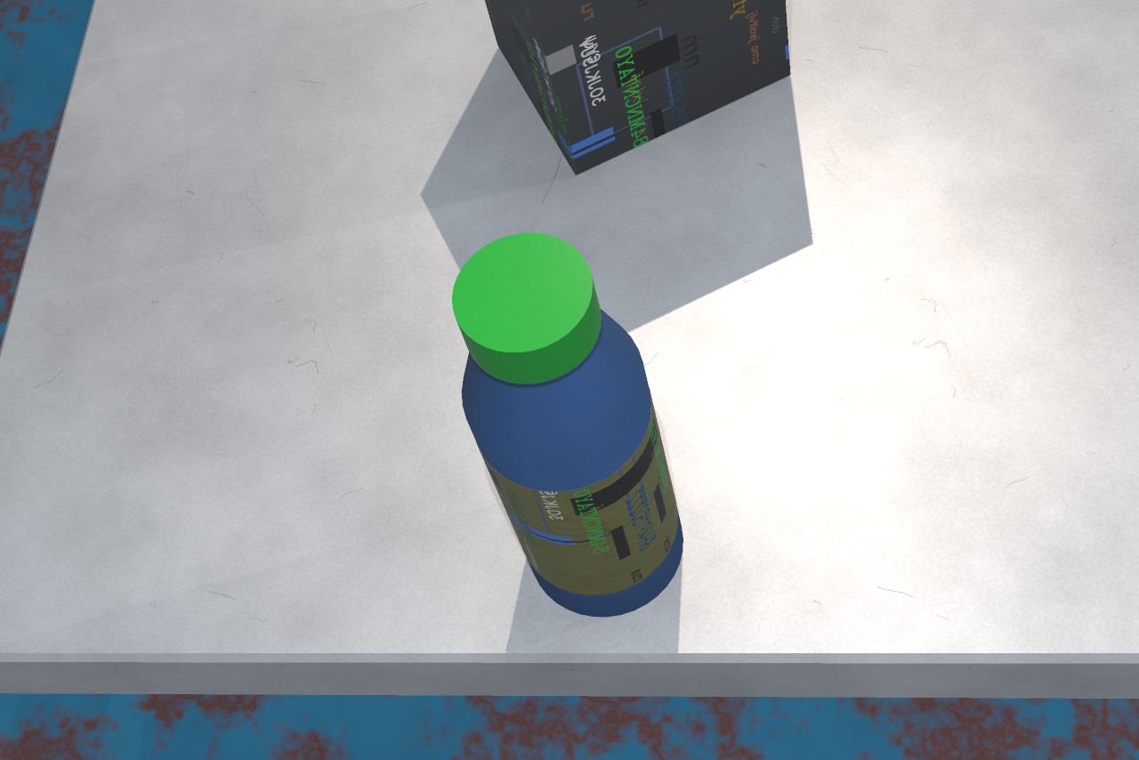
What's the camera-distance offset of the spot at (652, 120) beyond the bottle at pixel (566, 426)? A rough figure will do.
=> 6 in
What's the camera depth reading for the spot at (657, 705)? A rough figure will do.
=> 48 in
Checking: how far is the spot at (643, 445) from my camera right now? A rough figure will do.
=> 15 in
Distance from the bottle at pixel (566, 426) to the spot at (670, 124)? A rough figure will do.
=> 7 in
How far back from the lens is the spot at (670, 124)? A rough figure will do.
=> 21 in
From where this photo was taken, how far away is the spot at (448, 398)? A rough figure will do.
=> 19 in
